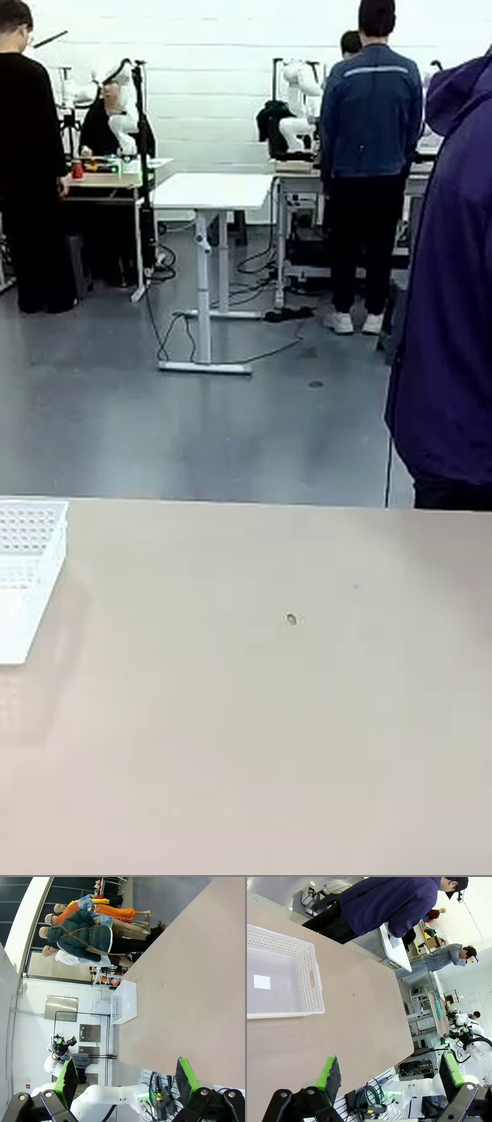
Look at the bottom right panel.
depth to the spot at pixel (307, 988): 20.4 inches
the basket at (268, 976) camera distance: 17.2 inches
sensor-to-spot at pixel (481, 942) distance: 163.3 inches
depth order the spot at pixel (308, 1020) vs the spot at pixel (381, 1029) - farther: the spot at pixel (381, 1029)
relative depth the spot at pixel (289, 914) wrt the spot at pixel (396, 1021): 25.1 inches
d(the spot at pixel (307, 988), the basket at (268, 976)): 4.8 inches
